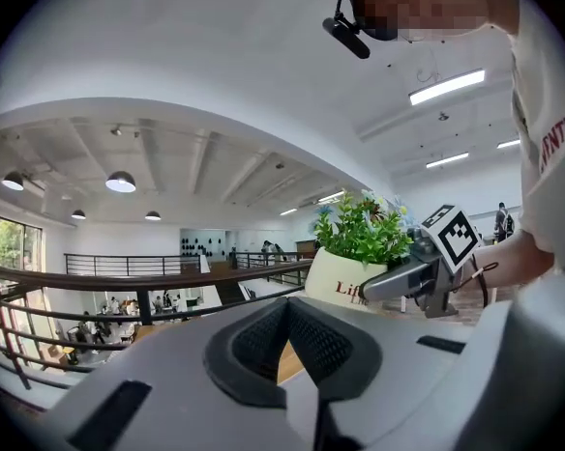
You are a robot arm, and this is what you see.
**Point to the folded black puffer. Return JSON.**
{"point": null}

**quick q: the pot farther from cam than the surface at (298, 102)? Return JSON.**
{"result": false}

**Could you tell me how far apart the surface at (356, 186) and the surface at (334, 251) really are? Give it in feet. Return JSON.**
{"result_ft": 8.8}

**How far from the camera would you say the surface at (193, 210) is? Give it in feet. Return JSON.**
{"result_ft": 17.2}

